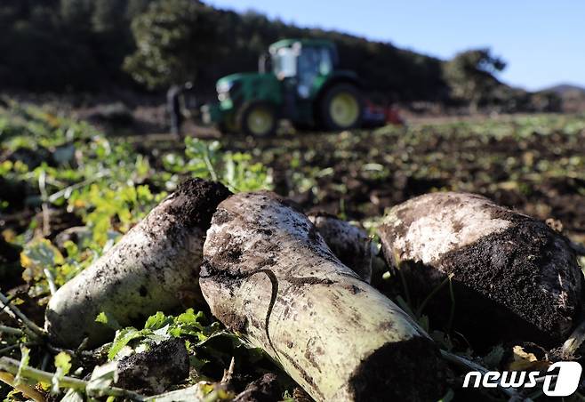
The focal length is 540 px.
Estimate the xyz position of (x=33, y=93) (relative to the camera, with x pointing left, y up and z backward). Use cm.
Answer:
(1415, 585, -2948)

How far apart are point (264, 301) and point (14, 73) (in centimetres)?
3615

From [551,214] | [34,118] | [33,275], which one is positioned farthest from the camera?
[34,118]

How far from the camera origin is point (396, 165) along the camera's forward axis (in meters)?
7.18

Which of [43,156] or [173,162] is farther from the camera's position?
[43,156]

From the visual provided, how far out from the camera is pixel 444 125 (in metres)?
15.4

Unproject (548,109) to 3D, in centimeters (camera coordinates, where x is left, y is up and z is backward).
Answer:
(-1821, 647, -3834)

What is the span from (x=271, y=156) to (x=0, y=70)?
98.3 feet

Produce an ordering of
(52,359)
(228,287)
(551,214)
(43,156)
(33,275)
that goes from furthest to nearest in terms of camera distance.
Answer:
1. (43,156)
2. (551,214)
3. (33,275)
4. (52,359)
5. (228,287)

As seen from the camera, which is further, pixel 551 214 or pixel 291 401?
pixel 551 214

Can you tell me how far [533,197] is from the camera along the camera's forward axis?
511 centimetres

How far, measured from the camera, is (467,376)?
1348 mm

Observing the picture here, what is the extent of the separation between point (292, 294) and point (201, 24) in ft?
102

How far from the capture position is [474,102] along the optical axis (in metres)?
37.0

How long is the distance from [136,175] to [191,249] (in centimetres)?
209

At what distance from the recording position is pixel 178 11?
102ft

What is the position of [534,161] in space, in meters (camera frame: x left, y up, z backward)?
(-3.39, 0.55, -7.56)

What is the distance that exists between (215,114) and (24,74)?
24372 millimetres

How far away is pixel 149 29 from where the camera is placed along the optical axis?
31.5 m

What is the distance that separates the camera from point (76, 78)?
3409 cm

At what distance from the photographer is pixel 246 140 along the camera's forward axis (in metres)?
12.3

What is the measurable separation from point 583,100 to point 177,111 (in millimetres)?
43804

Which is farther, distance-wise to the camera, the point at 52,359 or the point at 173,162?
the point at 173,162
